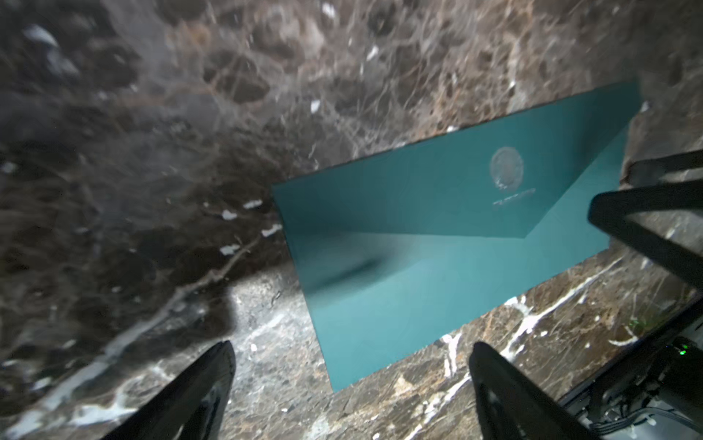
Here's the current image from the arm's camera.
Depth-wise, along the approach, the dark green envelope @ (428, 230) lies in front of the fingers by 0.046 meters.
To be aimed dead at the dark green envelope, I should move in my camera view up.
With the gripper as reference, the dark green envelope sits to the right.
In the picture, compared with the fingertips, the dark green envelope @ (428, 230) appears higher.
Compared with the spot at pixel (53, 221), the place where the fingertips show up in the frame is lower.
